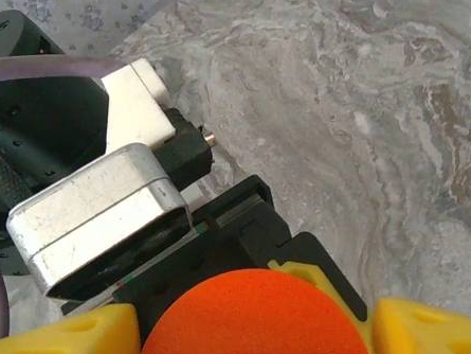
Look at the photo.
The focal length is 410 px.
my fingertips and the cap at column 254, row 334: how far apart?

About 1.2 centimetres from the cap at column 254, row 334.

